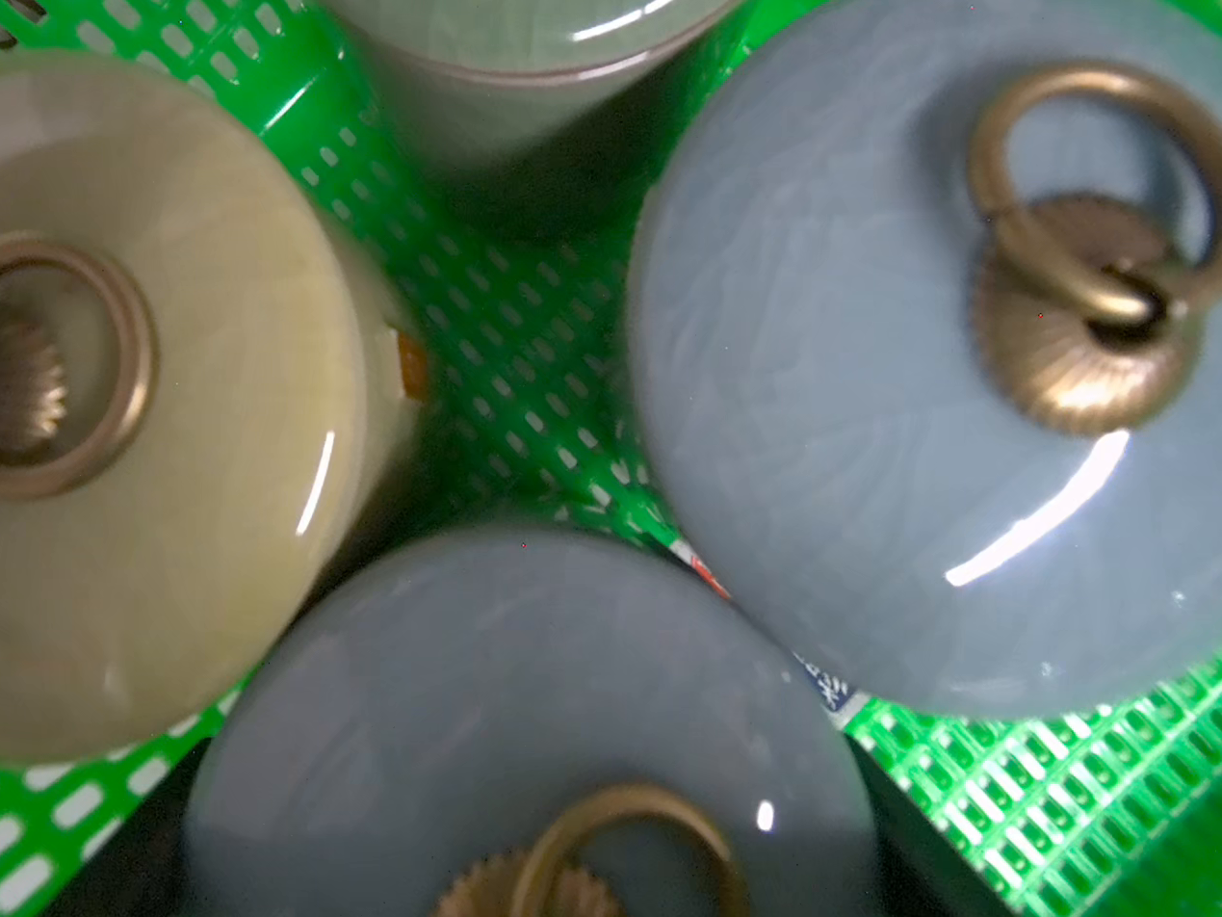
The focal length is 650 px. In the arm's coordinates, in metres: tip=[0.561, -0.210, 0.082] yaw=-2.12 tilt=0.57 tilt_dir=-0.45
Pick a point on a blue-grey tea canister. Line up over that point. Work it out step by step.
Blue-grey tea canister: pixel (511, 698)
Spot straight below the gripper: (523, 760)
Gap right in the image ≈ 0.001 m
Gap up in the image ≈ 0.019 m
Image right, in the arm's axes = (cos(yaw), sin(yaw)) = (cos(-2.12), sin(-2.12)) = (-0.522, -0.853)
Image up, in the arm's axes = (-sin(yaw), cos(yaw)) = (0.853, -0.522)
Move = gap right × image right + gap up × image up = 0.001 × (-0.522, -0.853) + 0.019 × (0.853, -0.522) = (0.016, -0.011) m
Goal = tip + move = (0.561, -0.210) + (0.016, -0.011) = (0.577, -0.221) m
Length of the move = √(0.016² + (-0.011)²) = 0.019 m
Already lined up (within 0.02 m)? 0.019 < 0.02, so yes
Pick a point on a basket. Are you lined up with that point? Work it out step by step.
Basket: pixel (1112, 829)
Spot straight below the gripper: (523, 760)
Gap right in the image ≈ 0.130 m
Gap up in the image ≈ -0.036 m
Image right, in the arm's axes = (cos(yaw), sin(yaw)) = (cos(-2.12), sin(-2.12)) = (-0.522, -0.853)
Image up, in the arm's axes = (-sin(yaw), cos(yaw)) = (0.853, -0.522)
Move = gap right × image right + gap up × image up = 0.130 × (-0.522, -0.853) + (-0.036) × (0.853, -0.522) = (-0.099, -0.092) m
Goal = tip + move = (0.561, -0.210) + (-0.099, -0.092) = (0.462, -0.302) m
Length of the move = √((-0.099)² + (-0.092)²) = 0.135 m
Lined up (within 0.02 m)? 0.135 ≥ 0.02, so no
